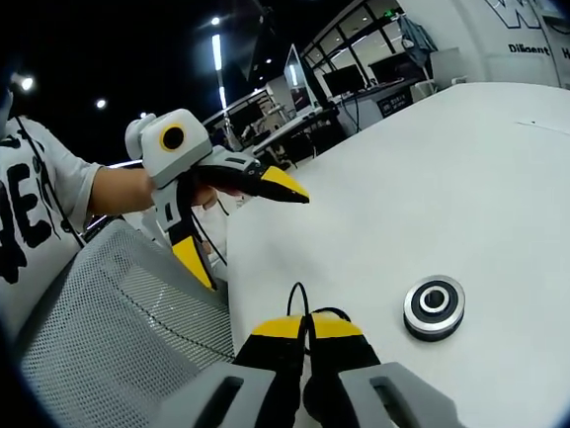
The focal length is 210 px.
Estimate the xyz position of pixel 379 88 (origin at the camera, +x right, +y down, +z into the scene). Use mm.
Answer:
(945, -1298, 1700)

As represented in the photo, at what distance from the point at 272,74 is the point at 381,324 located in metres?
5.17

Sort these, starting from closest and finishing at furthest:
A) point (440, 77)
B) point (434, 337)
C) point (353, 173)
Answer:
point (434, 337) → point (353, 173) → point (440, 77)

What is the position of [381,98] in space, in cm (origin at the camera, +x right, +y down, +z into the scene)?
(90.1, -111.3, 161.7)

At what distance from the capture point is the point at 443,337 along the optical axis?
0.08 meters

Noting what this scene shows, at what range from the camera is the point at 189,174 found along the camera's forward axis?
0.21m

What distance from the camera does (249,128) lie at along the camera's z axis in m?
3.31

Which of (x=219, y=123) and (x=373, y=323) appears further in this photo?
(x=219, y=123)

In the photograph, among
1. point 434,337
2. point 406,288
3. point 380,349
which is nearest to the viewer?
point 434,337

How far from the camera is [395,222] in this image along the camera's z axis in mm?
200

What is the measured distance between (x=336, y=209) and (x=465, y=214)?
177 mm

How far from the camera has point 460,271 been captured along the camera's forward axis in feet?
0.36

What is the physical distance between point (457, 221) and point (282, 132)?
0.59m

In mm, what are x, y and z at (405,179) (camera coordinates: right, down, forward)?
(167, -49, 254)

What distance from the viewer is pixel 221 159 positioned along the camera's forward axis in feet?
0.70

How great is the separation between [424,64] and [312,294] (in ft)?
8.07

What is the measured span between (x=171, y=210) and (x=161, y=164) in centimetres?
4.9

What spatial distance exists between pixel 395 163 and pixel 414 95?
2.02 m

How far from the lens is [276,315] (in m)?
0.18

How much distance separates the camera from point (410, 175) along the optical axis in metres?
0.25

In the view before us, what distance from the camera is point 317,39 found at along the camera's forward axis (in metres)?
3.29

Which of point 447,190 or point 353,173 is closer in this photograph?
point 447,190

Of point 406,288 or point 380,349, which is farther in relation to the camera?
point 406,288
